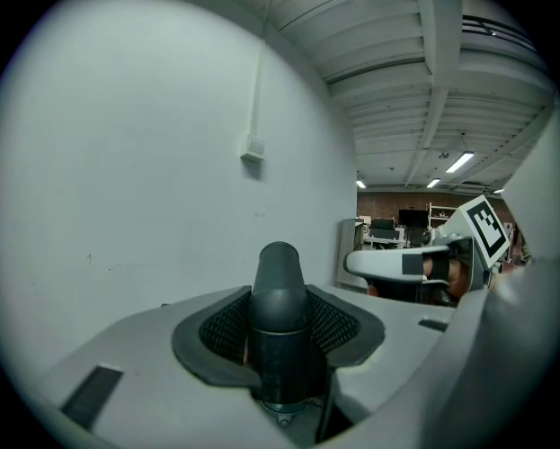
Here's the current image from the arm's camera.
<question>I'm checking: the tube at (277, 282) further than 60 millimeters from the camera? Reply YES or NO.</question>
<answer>YES</answer>
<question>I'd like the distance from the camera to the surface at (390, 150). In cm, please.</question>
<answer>247.0</answer>
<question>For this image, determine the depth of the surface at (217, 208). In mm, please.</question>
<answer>432</answer>
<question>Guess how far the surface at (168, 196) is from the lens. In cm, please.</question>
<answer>31.4</answer>
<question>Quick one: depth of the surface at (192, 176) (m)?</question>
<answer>0.358</answer>
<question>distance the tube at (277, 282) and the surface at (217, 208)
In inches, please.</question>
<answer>16.0</answer>
